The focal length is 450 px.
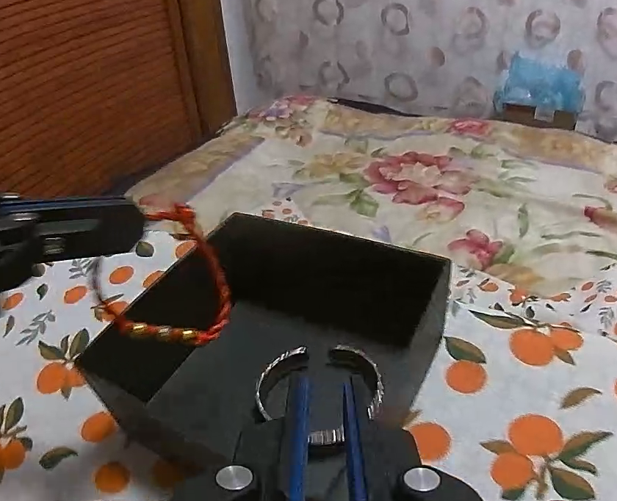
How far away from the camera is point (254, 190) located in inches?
39.58

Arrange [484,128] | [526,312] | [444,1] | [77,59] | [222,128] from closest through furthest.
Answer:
[526,312] → [77,59] → [484,128] → [222,128] → [444,1]

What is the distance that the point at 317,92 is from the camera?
215.1 cm

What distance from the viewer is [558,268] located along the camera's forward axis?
69.2cm

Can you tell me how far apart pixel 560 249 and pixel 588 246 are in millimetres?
65

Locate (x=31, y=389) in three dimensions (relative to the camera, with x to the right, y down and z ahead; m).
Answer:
(-0.177, 0.085, 0.238)

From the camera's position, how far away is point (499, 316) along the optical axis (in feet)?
0.795

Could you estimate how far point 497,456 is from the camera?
176 millimetres

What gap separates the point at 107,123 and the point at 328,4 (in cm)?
130.0

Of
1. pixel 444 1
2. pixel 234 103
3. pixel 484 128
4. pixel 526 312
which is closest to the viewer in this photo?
pixel 526 312

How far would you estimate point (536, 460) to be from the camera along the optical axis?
16.9cm

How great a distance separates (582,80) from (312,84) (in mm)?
1264

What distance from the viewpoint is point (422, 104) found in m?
1.962

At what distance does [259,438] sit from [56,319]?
266 mm

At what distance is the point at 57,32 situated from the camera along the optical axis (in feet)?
2.714

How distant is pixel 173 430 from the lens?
0.480 feet

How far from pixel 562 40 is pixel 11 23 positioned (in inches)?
74.42

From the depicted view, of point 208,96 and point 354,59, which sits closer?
point 208,96

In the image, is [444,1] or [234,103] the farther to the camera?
[234,103]

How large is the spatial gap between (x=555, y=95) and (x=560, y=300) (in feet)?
4.516

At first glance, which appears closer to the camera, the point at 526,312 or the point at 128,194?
the point at 526,312

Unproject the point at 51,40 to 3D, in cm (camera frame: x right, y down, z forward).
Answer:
(-57.8, -48.0, 81.8)

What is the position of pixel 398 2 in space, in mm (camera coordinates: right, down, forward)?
(380, -1085, 1735)
